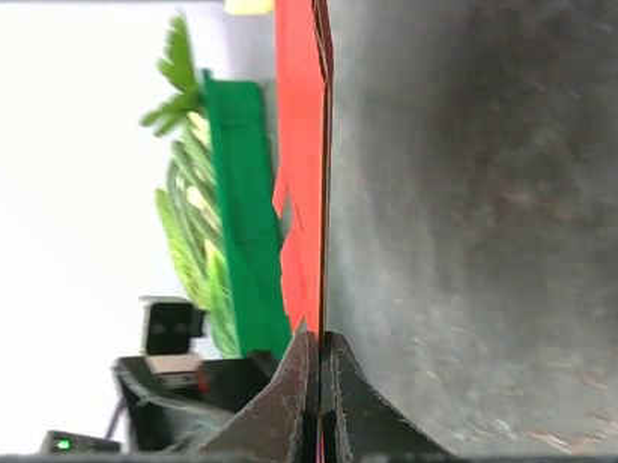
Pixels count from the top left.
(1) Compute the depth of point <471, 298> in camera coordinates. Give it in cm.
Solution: 24.2
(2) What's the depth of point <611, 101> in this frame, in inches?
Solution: 6.2
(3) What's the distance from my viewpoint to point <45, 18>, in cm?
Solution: 87.5
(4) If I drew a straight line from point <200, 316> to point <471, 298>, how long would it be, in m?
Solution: 0.265
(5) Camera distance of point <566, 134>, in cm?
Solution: 17.6
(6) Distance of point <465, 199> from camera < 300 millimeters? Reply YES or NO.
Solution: YES.
